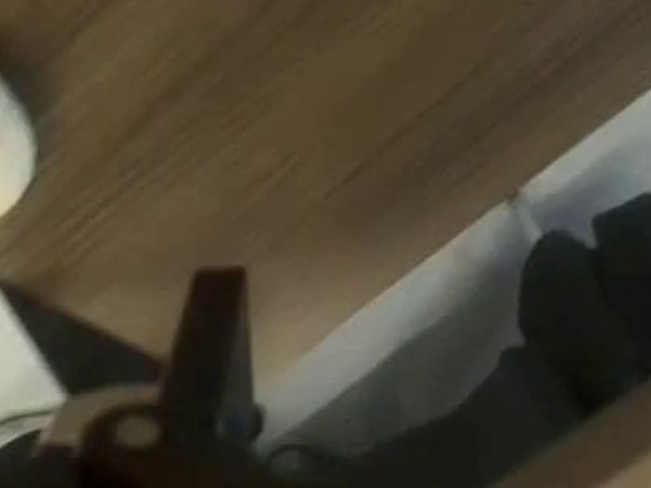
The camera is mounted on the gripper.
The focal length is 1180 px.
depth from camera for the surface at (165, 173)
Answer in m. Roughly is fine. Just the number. 0.33
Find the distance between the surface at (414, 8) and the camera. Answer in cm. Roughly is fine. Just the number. 31
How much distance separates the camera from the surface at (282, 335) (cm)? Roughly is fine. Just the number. 39
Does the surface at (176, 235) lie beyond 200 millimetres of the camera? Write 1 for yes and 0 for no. 1
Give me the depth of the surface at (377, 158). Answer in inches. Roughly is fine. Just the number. 14
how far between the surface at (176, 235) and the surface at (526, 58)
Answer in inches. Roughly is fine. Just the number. 4
